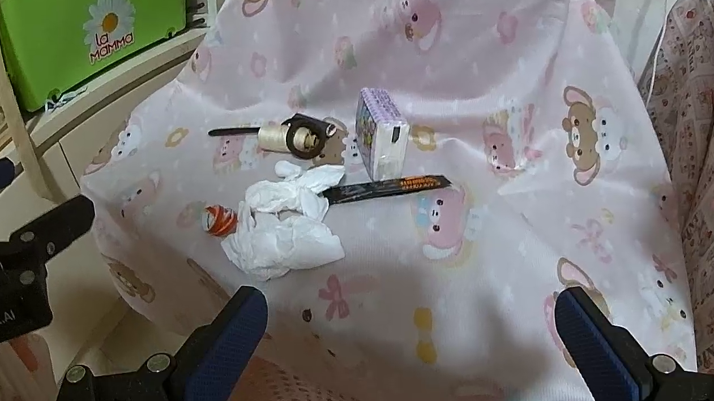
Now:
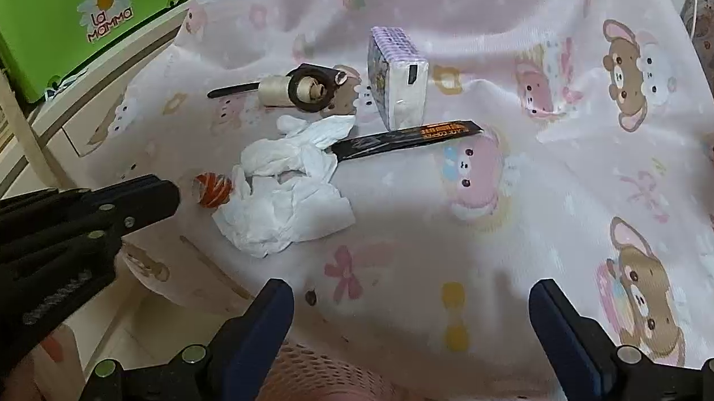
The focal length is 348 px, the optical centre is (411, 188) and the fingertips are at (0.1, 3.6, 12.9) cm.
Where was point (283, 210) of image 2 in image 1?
[284, 242]
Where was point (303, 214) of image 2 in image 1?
[301, 247]
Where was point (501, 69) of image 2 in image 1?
[471, 130]
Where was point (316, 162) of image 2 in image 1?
[311, 204]
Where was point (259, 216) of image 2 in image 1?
[265, 246]
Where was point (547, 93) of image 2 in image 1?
[510, 151]
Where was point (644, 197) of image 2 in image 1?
[591, 241]
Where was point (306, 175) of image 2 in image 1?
[303, 215]
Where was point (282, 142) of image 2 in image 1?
[281, 185]
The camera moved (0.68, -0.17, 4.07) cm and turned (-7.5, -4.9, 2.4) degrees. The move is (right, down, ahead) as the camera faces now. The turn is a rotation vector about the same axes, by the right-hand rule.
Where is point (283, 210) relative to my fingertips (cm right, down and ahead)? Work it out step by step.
Same point in image 1: (284, 242)
Lens distortion: small
Without the rotation = (284, 242) rotated by (7.5, 4.9, -2.4) degrees = (319, 200)
Parallax in x = 319 - 283 = 36 px
Pixels from centre = 319 - 411 = -92 px
Depth = (focal length * move right - pixels from centre * move ahead) / parallax = (348 * 0.68 - (-92) * 4.07) / 36 = (236.64 - (-374.44)) / 36 = 611.08 / 36 = 17.0 cm
Right of the camera: about -6.6 cm
Down from the camera: about 1.1 cm
Offset = (right, down, depth) - fingertips = (-6.6, 1.1, 17.0) - (0.1, 3.6, 12.9) = (-6.7, -2.5, 4.1) cm
Would closing now pinch that exact spot? no
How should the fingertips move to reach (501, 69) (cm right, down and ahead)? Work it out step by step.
Same point in image 1: (471, 130)
Lens distortion: small
Without the rotation = (471, 130) rotated by (7.5, 4.9, -2.4) degrees = (501, 77)
Parallax in y = 77 - 69 = 8 px, too small to triangulate
Depth: about 26.0 cm
Right of the camera: about 7.1 cm
Down from the camera: about -9.5 cm
Offset = (right, down, depth) - fingertips = (7.1, -9.5, 26.0) - (0.1, 3.6, 12.9) = (7.0, -13.1, 13.1) cm
Would closing now pinch that exact spot? no
